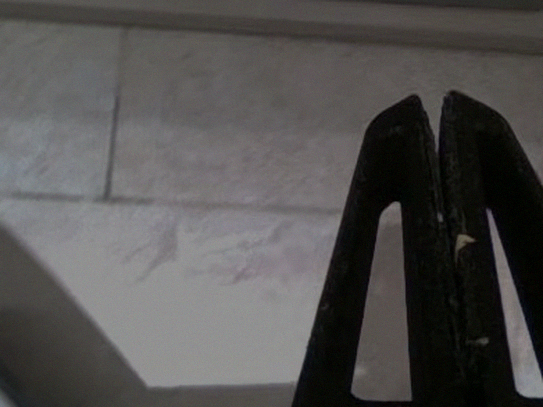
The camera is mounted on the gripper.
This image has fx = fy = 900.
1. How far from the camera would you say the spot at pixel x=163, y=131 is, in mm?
It's roughly 720mm from the lens.
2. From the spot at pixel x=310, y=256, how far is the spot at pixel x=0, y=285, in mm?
232mm
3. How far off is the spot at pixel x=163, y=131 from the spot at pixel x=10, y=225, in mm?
It comes to 135mm.
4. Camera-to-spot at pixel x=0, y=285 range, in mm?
Roughly 697mm.
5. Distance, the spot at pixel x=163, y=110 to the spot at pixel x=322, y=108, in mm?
Around 127mm.
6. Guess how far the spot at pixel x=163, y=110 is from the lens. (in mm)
Looks like 724mm.
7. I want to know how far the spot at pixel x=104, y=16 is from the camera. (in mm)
721mm or so.
